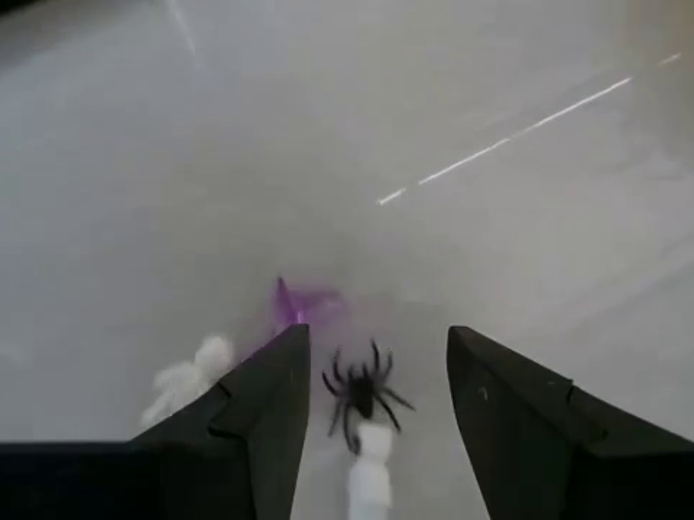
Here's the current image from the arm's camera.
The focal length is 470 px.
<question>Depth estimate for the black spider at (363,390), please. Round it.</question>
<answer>16 cm</answer>
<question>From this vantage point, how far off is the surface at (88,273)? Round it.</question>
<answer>15 cm</answer>
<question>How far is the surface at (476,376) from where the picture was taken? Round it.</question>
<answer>9 cm</answer>
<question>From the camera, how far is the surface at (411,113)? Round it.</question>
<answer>17 cm</answer>
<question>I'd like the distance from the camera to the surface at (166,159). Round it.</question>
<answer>16 cm</answer>
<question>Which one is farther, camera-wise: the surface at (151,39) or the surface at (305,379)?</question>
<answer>the surface at (151,39)</answer>
